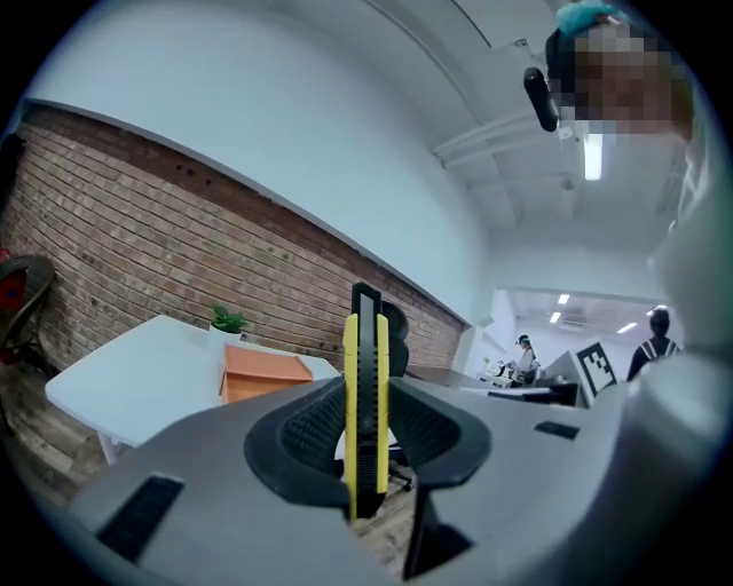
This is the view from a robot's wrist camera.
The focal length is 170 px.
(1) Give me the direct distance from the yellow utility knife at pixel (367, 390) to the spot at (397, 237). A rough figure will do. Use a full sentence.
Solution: The real-world distance between the yellow utility knife at pixel (367, 390) and the spot at (397, 237) is approximately 1162 mm.
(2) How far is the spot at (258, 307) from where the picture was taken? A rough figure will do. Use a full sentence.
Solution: The depth of the spot at (258, 307) is 788 mm.
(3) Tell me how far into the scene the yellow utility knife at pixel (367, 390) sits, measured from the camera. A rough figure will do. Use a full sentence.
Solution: The distance from the camera to the yellow utility knife at pixel (367, 390) is 105 mm.
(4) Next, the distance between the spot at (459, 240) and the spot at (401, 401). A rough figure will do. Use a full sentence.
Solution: Measured point to point, the spot at (459, 240) and the spot at (401, 401) are 2047 mm apart.
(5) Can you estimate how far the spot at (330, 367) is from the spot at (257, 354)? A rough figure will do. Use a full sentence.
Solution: A string stretched from the spot at (257, 354) to the spot at (330, 367) would measure 414 mm.
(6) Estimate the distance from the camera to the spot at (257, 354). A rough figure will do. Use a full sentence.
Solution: The camera is separated from the spot at (257, 354) by 443 mm.
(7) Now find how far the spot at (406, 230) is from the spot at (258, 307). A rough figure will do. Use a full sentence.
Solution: distance from the spot at (258, 307) to the spot at (406, 230) is roughly 1068 mm
